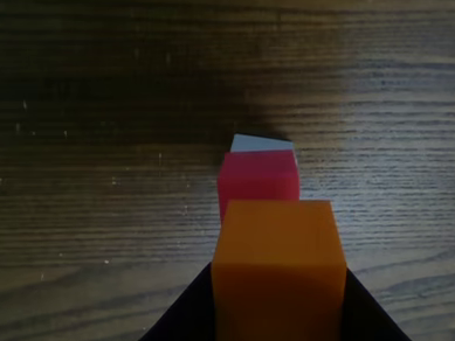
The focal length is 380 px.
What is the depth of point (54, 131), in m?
0.163
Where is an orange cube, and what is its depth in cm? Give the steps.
Position in the image: (278, 259)
Opposite edges: (212, 277), (345, 277)
Span in pixels = 345 - 212 = 133 px
True span: about 2.7 cm
Distance = focal length * true span / span in pixels = 380 * 2.7 / 133 = 7.7 cm
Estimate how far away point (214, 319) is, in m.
0.080
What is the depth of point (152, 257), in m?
0.181
